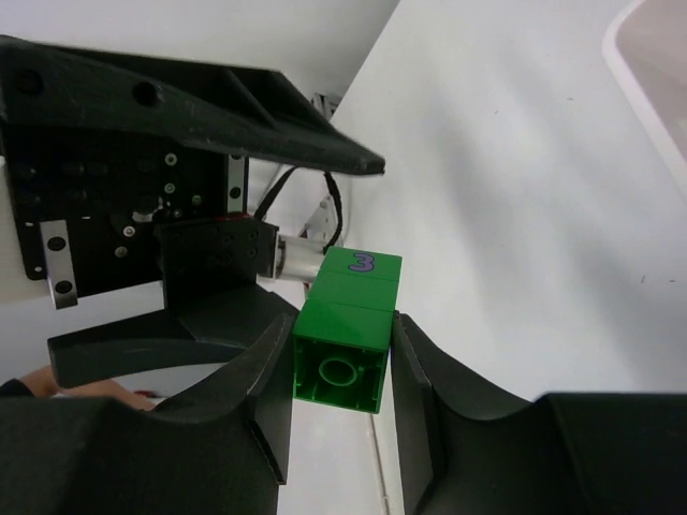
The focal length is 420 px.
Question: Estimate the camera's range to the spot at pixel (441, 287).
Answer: Roughly 42.2 cm.

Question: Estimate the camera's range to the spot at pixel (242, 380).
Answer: Roughly 8.6 cm.

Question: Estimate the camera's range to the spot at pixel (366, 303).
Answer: Roughly 15.1 cm.

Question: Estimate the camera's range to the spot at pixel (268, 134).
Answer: Roughly 14.2 cm.

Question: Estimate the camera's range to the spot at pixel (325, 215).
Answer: Roughly 65.4 cm.

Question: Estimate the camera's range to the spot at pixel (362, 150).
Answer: Roughly 14.8 cm.

